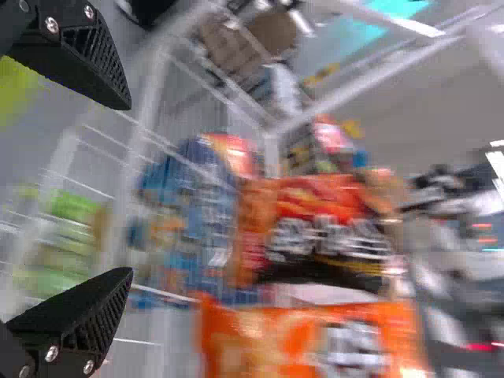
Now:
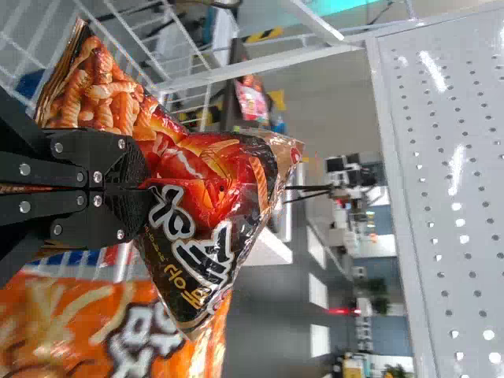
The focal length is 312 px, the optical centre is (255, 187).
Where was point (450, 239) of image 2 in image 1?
out of view
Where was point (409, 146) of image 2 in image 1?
out of view
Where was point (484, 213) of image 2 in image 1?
out of view
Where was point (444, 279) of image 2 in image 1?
out of view
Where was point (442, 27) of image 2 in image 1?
out of view
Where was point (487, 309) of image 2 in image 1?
out of view
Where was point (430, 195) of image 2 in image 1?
out of view
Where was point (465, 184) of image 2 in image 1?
out of view
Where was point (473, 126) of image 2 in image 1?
out of view
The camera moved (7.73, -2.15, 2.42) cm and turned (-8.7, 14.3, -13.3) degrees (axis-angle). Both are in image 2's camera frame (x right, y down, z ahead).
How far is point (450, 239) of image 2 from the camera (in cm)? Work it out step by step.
Same point in image 1: out of view, so can't triangulate
Depth by eye ~ 28.2 cm
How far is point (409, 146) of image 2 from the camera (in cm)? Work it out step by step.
Same point in image 1: out of view, so can't triangulate
Depth by eye ~ 33.5 cm
